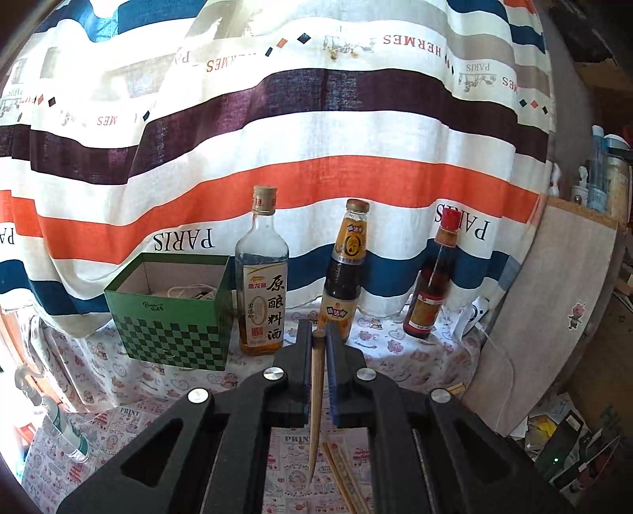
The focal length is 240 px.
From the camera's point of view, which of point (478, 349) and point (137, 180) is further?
point (478, 349)

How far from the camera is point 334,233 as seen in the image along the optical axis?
37.8 cm

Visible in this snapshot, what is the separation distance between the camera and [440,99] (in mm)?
250

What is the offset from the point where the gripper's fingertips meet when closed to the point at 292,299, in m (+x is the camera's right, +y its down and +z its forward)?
(-0.039, 0.025, 0.288)

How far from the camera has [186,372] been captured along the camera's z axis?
339mm

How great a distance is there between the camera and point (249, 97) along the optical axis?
0.897 feet

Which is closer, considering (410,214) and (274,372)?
(274,372)

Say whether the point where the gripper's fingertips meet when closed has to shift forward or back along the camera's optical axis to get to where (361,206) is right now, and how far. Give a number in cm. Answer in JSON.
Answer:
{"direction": "forward", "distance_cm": 19.7}

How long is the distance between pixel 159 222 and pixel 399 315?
498 mm

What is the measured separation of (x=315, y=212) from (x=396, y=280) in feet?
0.526

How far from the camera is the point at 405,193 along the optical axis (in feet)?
0.982

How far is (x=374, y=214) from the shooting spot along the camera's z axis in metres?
0.339

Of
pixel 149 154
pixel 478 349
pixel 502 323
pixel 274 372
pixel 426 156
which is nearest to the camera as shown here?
pixel 274 372

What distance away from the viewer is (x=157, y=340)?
0.284m

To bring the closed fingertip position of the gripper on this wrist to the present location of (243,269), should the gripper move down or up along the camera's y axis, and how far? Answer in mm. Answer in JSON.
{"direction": "up", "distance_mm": 29}

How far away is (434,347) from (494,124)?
425mm

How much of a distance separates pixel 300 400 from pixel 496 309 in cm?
52.9

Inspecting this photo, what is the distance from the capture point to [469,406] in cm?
43.0

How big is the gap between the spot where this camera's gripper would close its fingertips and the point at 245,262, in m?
0.195

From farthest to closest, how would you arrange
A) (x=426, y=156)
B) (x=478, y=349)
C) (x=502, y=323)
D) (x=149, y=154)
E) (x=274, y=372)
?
1. (x=478, y=349)
2. (x=502, y=323)
3. (x=426, y=156)
4. (x=149, y=154)
5. (x=274, y=372)

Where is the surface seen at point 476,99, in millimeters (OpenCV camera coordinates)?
(274, -280, 271)

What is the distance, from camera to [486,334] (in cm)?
40.6

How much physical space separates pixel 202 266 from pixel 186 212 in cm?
9.5

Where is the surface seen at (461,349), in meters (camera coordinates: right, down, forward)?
(0.313, 0.181, 0.428)

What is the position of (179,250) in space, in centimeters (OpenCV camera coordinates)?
(-23.0, -2.3, 36.5)

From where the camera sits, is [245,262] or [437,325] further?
[437,325]
